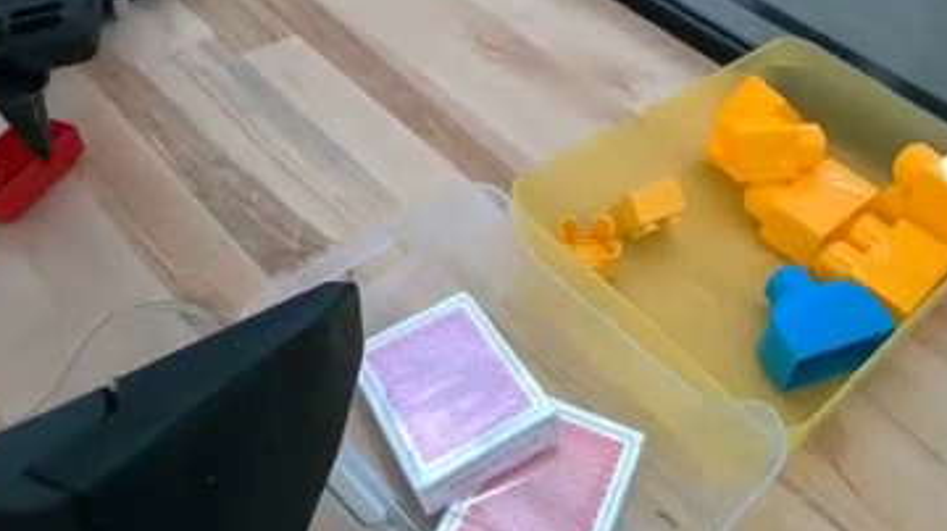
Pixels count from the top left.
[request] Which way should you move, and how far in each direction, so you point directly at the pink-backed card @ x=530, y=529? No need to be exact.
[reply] 2 inches left; 8 inches down
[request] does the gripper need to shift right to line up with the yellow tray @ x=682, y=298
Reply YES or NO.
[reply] YES
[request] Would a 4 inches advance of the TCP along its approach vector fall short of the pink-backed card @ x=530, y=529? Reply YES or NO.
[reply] YES
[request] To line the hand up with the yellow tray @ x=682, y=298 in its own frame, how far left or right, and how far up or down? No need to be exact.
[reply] 1 inch right; 7 inches down
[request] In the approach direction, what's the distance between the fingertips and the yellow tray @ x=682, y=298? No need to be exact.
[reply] 13 inches
